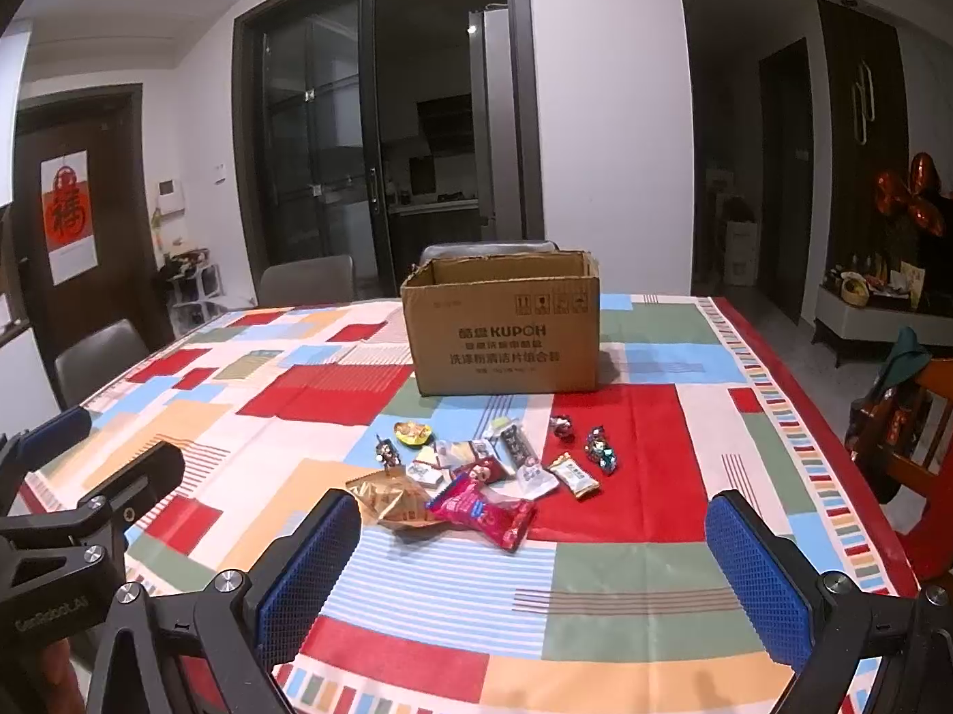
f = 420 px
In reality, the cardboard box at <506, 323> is 23 centimeters wide.
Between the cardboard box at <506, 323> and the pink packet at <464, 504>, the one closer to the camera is the pink packet.
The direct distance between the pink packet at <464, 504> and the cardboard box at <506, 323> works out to 23 centimeters.
